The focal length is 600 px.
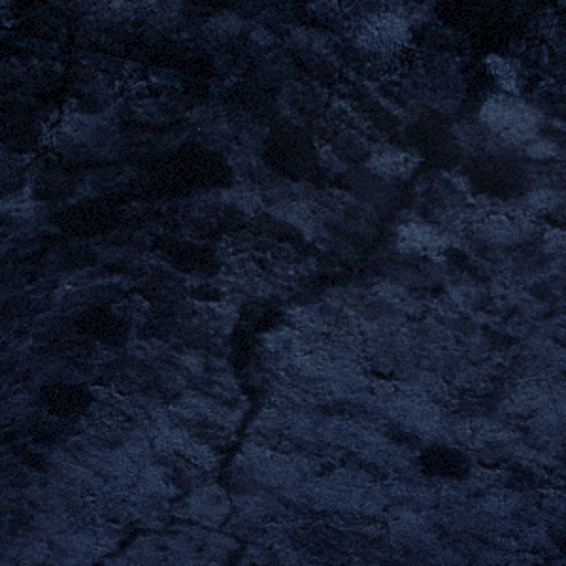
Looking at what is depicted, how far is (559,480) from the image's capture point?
2.36m

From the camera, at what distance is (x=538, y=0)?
141 centimetres

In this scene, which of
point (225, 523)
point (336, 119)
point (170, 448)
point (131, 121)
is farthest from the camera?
point (225, 523)

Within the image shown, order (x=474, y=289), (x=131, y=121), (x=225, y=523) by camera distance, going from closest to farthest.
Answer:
(x=131, y=121), (x=474, y=289), (x=225, y=523)

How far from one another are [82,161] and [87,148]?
4 cm

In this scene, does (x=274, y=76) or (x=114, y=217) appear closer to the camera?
(x=274, y=76)

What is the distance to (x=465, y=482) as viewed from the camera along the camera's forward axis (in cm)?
236

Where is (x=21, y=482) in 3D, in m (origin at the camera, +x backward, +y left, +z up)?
(-2.30, 0.97, -0.72)

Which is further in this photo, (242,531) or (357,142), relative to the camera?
(242,531)

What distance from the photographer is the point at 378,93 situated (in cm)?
152

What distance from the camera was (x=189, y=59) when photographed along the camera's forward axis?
141cm

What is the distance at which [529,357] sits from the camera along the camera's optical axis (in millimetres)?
2048

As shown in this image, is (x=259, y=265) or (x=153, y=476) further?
(x=153, y=476)

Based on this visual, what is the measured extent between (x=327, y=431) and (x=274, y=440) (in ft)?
0.62

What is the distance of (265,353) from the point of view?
78.6 inches

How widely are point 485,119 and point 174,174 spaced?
2.76 feet

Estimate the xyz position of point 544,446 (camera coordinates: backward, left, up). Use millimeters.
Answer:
(-2266, -898, -543)

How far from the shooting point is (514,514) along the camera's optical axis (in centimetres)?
246

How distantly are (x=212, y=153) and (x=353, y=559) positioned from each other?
180 cm

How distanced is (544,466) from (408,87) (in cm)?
151

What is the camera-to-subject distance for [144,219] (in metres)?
1.68

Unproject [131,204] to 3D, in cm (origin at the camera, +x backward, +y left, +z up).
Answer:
(-161, 42, 22)

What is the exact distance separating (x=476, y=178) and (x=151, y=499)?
1.65 metres
